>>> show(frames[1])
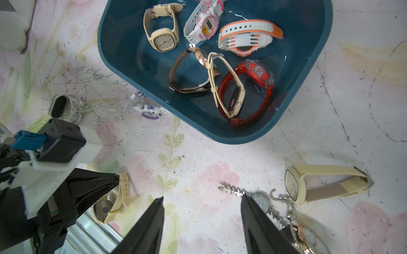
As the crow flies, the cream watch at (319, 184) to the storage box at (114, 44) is 32.2 cm.
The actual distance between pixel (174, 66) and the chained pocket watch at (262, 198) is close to 20.3 cm.
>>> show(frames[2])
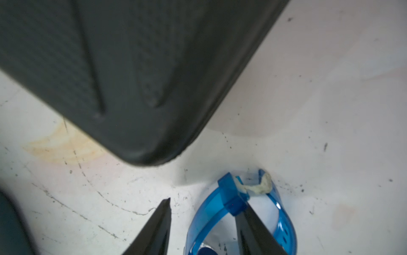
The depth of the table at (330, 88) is 8.0 cm.
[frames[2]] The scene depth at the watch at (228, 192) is 8.5 cm.
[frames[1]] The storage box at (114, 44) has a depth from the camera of 20.3 cm.
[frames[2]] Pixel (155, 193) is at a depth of 11.3 cm.
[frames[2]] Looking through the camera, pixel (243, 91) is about 8.7 cm away.
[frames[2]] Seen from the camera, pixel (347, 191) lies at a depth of 9.0 cm.
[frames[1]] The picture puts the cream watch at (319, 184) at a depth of 17.5 cm.
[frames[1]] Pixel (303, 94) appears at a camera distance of 18.0 cm.
